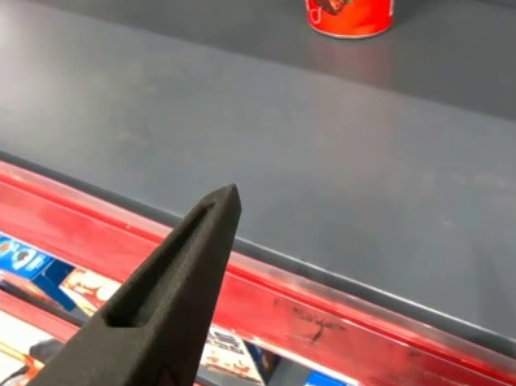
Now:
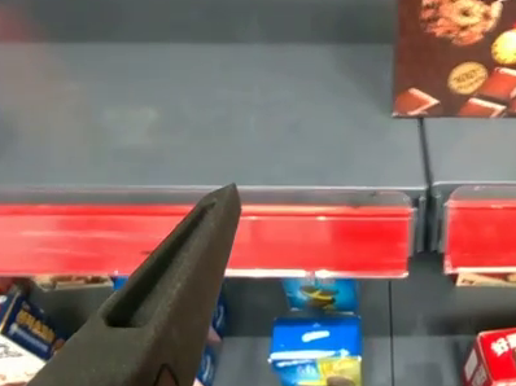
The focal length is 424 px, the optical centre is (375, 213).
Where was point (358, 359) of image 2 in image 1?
out of view
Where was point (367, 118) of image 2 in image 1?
out of view
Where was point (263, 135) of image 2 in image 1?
out of view
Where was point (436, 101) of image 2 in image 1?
out of view
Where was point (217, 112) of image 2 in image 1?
out of view
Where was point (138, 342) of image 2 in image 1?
on the gripper
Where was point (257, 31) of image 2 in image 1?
out of view
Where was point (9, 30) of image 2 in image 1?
[411, 63]
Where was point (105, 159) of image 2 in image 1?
out of view
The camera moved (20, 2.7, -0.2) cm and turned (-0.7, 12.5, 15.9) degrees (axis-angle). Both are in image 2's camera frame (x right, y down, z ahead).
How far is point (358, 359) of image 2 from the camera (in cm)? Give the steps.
Same point in image 1: out of view, so can't triangulate
Depth ≈ 44.6 cm
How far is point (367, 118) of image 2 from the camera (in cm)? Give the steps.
Same point in image 1: out of view, so can't triangulate
Depth ≈ 24.4 cm
